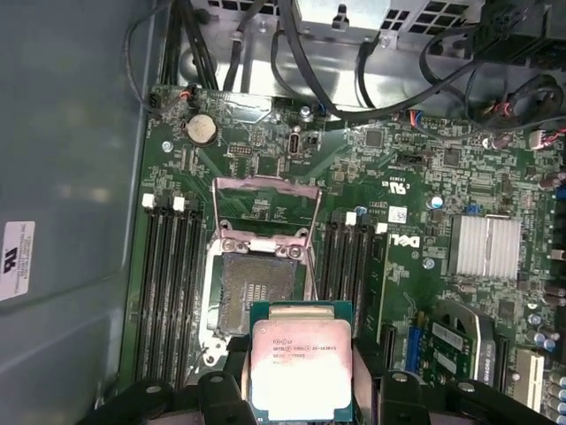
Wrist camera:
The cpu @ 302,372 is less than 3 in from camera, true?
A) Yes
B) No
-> B)
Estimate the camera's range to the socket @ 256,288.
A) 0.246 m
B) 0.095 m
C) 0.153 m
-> A)
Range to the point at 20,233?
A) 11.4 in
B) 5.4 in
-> B)
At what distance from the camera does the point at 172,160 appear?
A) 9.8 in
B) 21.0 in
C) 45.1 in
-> A)
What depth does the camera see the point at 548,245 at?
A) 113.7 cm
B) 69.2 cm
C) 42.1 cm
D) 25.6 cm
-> D)
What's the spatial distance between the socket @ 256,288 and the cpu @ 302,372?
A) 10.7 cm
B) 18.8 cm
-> A)
